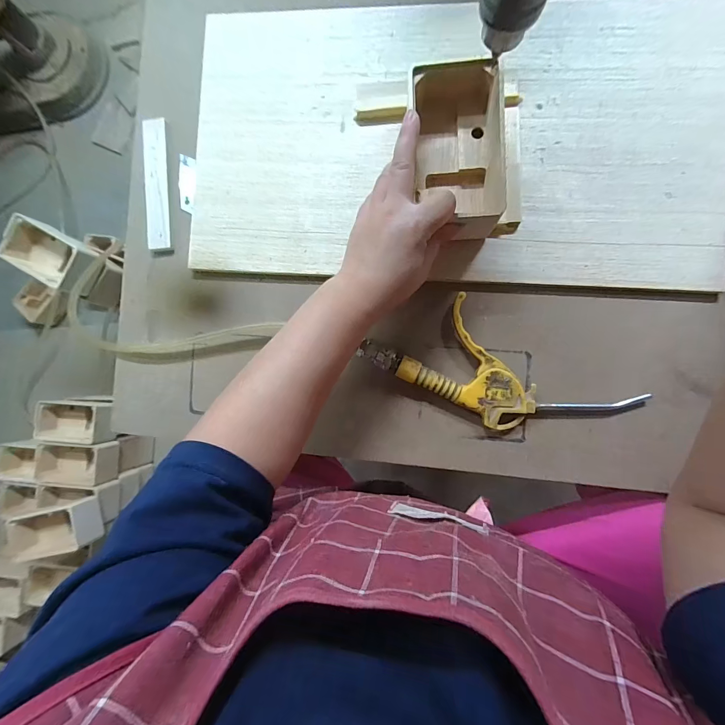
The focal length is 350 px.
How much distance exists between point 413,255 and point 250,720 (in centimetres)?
26.1

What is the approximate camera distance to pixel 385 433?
0.341 metres

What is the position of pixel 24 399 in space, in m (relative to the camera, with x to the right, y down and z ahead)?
(-0.819, 0.089, 0.843)

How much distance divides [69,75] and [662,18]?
112.9 centimetres

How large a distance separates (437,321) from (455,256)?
0.061m

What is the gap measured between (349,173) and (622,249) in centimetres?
26.0

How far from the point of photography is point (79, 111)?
2.718 ft

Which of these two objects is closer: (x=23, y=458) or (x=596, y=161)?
(x=596, y=161)

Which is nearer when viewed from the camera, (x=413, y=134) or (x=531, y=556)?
(x=531, y=556)

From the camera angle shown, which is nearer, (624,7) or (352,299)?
(352,299)

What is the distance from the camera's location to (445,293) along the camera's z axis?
12.98 inches

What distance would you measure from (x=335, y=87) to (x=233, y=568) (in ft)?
1.355

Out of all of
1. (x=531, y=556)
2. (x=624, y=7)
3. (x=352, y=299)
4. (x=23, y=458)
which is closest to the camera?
(x=531, y=556)

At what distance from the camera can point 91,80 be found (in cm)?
82.4

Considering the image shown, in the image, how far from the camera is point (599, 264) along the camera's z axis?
12.28 inches

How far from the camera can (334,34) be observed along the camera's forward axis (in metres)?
0.342

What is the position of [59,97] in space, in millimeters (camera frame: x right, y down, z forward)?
(-708, -618, 813)

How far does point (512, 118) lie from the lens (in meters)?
0.313

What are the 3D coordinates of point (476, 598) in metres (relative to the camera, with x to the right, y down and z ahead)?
(0.046, 0.094, 0.139)

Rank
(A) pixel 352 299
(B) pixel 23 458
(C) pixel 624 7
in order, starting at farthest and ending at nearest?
(B) pixel 23 458 > (C) pixel 624 7 > (A) pixel 352 299

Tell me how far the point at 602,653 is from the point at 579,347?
9.59 inches

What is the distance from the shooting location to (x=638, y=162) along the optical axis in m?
0.309

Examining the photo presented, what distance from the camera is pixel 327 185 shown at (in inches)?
13.44
